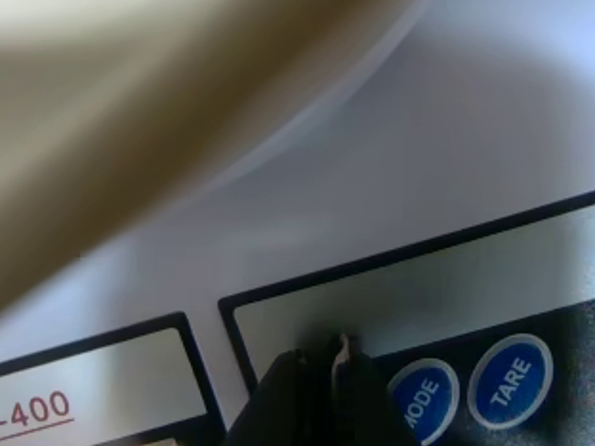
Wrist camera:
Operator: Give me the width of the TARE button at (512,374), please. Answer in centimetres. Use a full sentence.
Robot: The real-world width of the TARE button at (512,374) is close to 1 centimetre.
